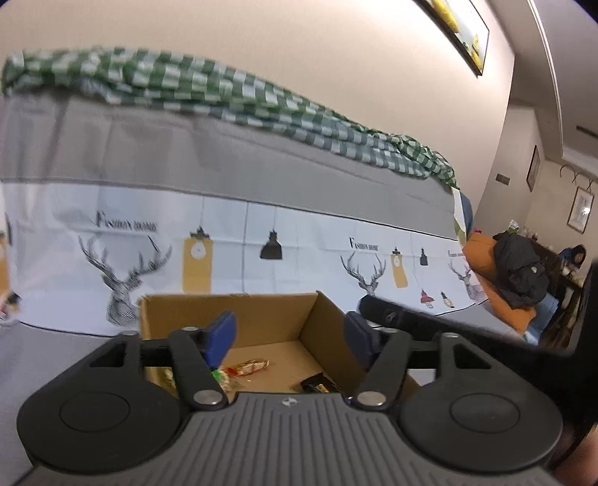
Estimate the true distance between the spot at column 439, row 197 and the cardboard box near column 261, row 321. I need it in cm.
Roughly 101.9 centimeters in a straight line.

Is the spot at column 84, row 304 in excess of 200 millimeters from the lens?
yes

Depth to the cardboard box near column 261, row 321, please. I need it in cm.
Approximately 41.7 centimeters.

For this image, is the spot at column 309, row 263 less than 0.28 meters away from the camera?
no

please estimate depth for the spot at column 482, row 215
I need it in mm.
About 2236 millimeters.

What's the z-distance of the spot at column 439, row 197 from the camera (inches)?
The spot at column 439, row 197 sits about 42.6 inches away.

